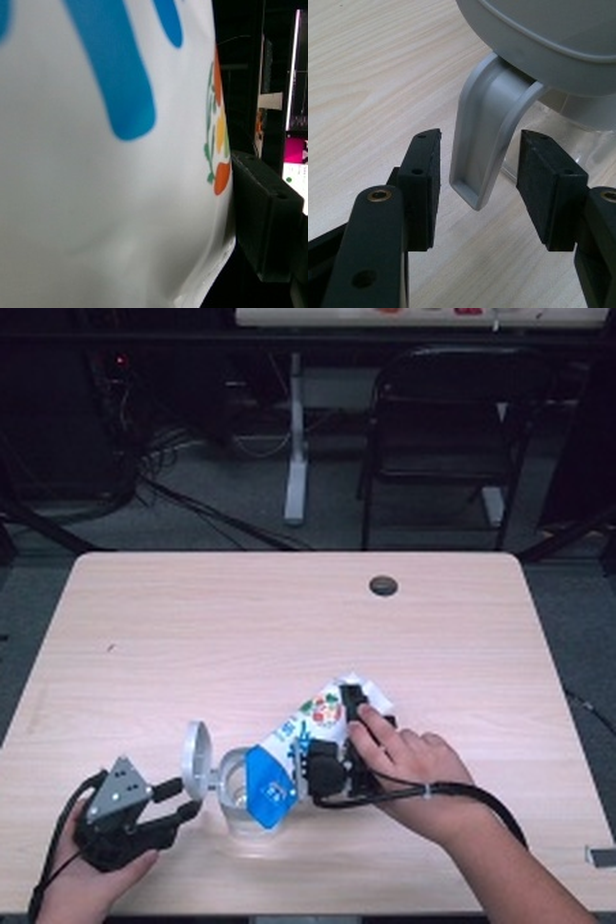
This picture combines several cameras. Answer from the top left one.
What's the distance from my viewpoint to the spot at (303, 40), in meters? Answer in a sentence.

The camera is separated from the spot at (303, 40) by 1.605m.

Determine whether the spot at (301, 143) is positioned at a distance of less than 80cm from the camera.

No

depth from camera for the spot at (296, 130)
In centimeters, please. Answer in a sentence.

The depth of the spot at (296, 130) is 165.5cm.

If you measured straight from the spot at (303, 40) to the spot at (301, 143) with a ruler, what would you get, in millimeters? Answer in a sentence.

The spot at (303, 40) and the spot at (301, 143) sit about 553mm from each other.

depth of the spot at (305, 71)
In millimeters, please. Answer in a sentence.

The distance from the camera to the spot at (305, 71) is 1615mm.

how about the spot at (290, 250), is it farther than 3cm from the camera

Yes

